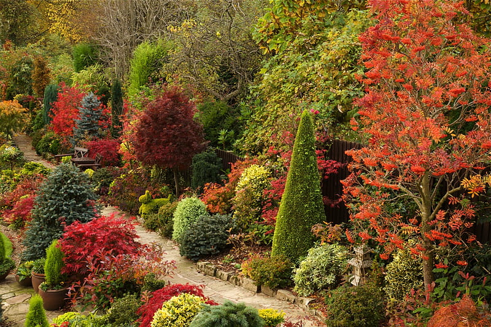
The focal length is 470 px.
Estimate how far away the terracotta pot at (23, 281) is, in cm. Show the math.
Edges: (16, 280), (31, 282)
Actual size ≈ 27.1 cm
Apparent size = √((31 - 16)² + (282 - 280)²) = 15 px
Depth = focal length · actual size / apparent size = 470 · 27.1 / 15 = 849.1 cm
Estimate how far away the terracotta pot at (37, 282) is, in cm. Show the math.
Edges: (37, 273), (37, 293)
Actual size ≈ 31.4 cm
Apparent size = 293 - 273 = 20 px
Depth = focal length · actual size / apparent size = 470 · 31.4 / 20 = 737.9 cm
